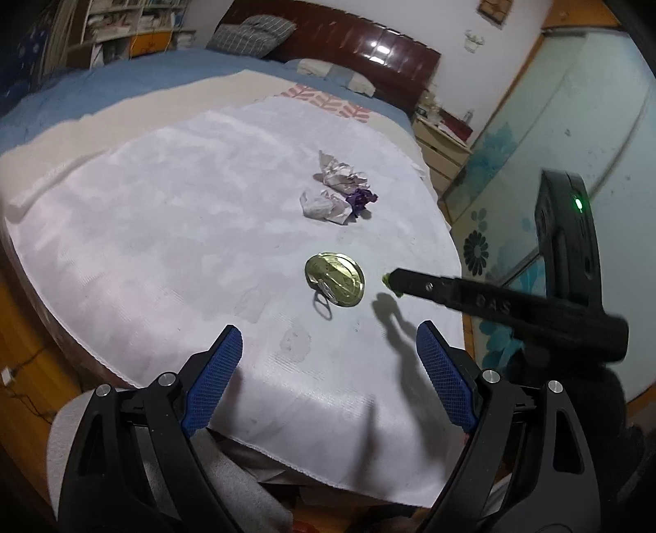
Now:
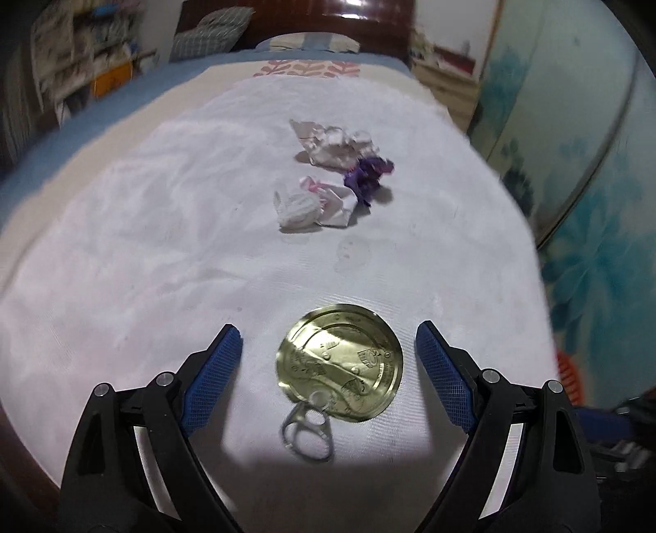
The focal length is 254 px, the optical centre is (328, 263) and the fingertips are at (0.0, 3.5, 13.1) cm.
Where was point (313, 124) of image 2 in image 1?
[332, 157]
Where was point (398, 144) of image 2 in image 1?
[382, 186]
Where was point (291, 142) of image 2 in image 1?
[310, 163]
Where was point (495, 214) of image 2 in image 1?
[436, 246]
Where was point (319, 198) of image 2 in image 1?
[332, 203]
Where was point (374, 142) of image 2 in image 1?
[368, 180]
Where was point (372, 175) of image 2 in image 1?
[363, 200]
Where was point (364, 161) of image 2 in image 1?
[360, 191]
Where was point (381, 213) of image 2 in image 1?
[362, 223]
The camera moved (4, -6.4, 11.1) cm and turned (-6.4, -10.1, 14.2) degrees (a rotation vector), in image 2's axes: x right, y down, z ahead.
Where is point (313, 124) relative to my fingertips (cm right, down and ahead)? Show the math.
Same point in image 1: (332, 157)
Lens distortion: large, but it mostly cancels out here
Without the rotation = (332, 157) rotated by (6.4, 10.1, -14.2) degrees = (347, 118)
Parallax in x = 347 - 313 = 34 px
Pixels from centre = 347 - 328 = 19 px
Depth = (focal length · move right - pixels from centre · move ahead) / parallax = (254 · 4 - 19 · 11.1) / 34 = (1016 - 210.9) / 34 = 805.1 / 34 = 23.7 cm
Right of the camera ≈ -1.6 cm
Down from the camera ≈ -14.6 cm
From the fingertips = (right, down, depth) - fingertips = (-1.6, -14.6, 23.7) - (0.0, 3.5, 13.1) = (-1.6, -18.1, 10.6) cm
Between the fingers? no
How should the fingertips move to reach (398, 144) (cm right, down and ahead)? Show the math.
Same point in image 1: (382, 186)
Lens distortion: too large to triangulate
Estimated depth ≈ 29.0 cm
Right of the camera ≈ 9.0 cm
Down from the camera ≈ -15.1 cm
From the fingertips = (right, down, depth) - fingertips = (9.0, -15.1, 29.0) - (0.0, 3.5, 13.1) = (9.0, -18.6, 15.9) cm
Between the fingers? no
